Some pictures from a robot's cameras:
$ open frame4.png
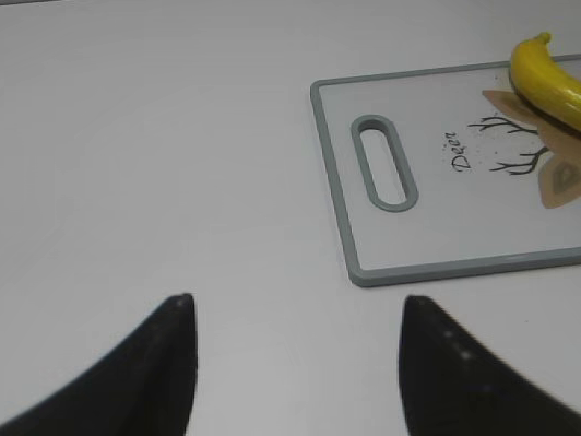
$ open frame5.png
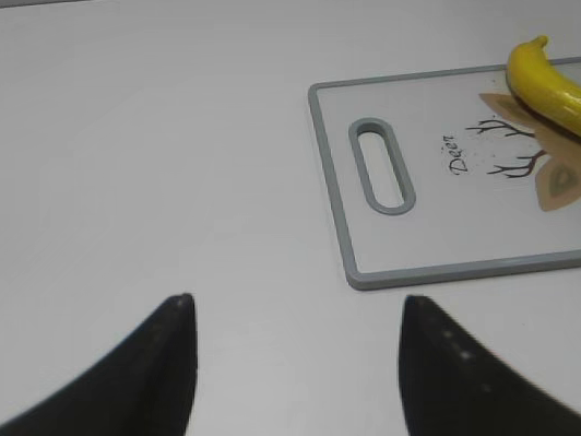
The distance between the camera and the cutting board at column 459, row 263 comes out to thirty-nine centimetres.
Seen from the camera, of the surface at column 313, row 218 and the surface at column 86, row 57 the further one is the surface at column 86, row 57.
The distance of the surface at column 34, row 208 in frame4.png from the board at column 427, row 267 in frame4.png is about thirty-two centimetres.
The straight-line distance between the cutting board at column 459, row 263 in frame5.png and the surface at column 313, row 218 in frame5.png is eleven centimetres.
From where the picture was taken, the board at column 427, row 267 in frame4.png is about thirty-nine centimetres away.
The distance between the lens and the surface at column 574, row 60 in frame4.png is fifty-three centimetres.
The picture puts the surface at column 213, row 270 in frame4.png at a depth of forty centimetres.
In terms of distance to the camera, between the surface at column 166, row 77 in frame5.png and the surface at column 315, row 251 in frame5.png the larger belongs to the surface at column 166, row 77 in frame5.png.
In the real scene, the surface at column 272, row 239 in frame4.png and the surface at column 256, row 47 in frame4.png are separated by twenty-five centimetres, point to point.
